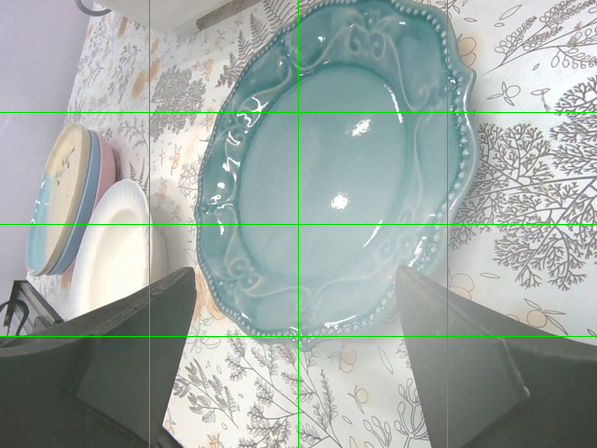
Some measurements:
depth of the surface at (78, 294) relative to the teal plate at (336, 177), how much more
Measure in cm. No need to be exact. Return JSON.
{"value_cm": 18}
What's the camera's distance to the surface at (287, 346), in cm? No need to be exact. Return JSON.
{"value_cm": 22}
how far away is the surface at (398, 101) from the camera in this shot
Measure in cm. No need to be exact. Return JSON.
{"value_cm": 19}
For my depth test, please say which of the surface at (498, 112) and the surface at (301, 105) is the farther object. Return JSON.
{"value": "surface at (301, 105)"}
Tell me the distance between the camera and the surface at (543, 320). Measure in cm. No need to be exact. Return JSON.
{"value_cm": 14}
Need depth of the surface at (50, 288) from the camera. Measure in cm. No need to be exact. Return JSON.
{"value_cm": 59}
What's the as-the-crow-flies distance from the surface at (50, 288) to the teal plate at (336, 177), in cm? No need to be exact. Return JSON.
{"value_cm": 59}
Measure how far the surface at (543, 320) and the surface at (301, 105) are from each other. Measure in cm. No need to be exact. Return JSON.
{"value_cm": 18}
